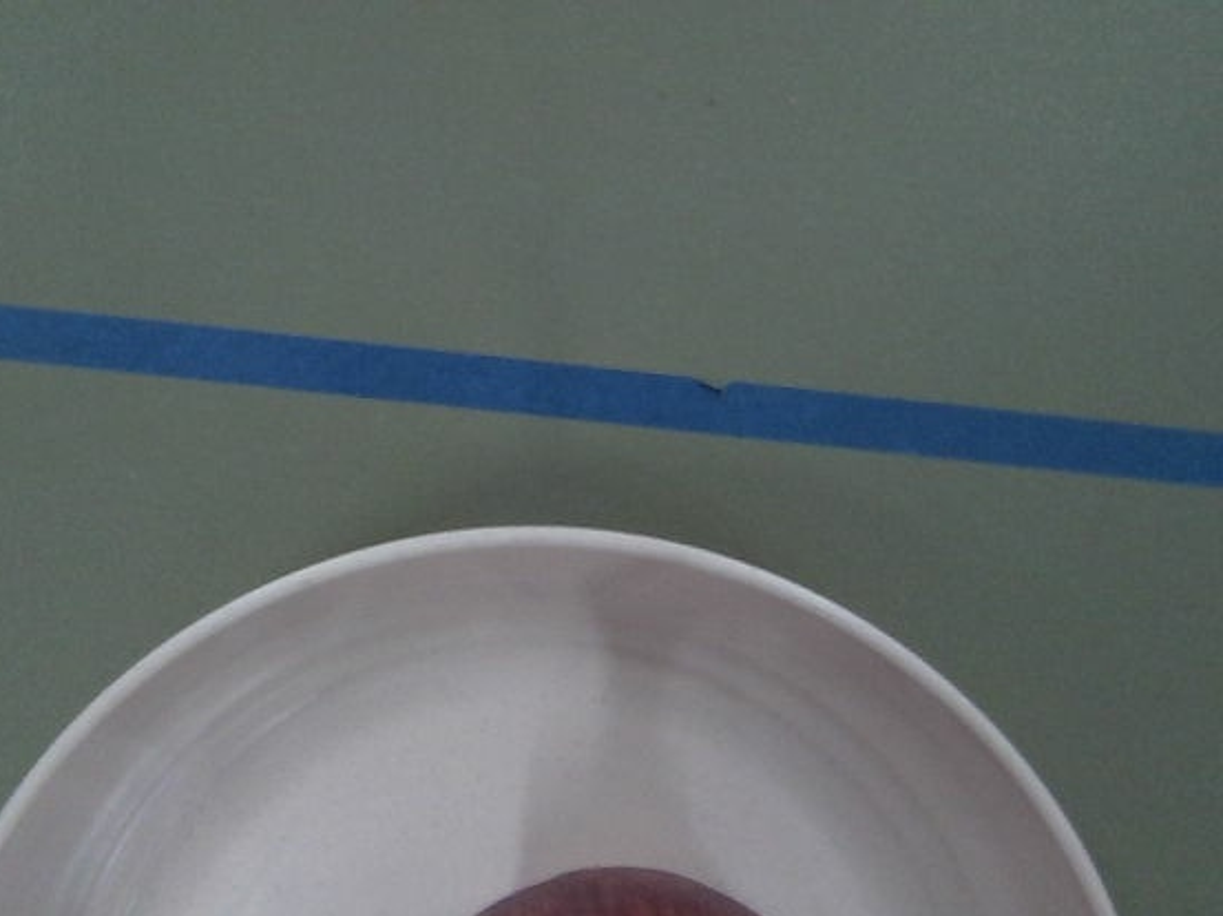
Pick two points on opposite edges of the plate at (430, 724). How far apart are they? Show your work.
Real size ~ 16.2 cm
Opposite edges: (16, 794), (1047, 794)
Size in pixels = 1047 - 16 = 1031 px
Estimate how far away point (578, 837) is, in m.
0.18
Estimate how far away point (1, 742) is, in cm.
19.0
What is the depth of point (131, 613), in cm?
18.9
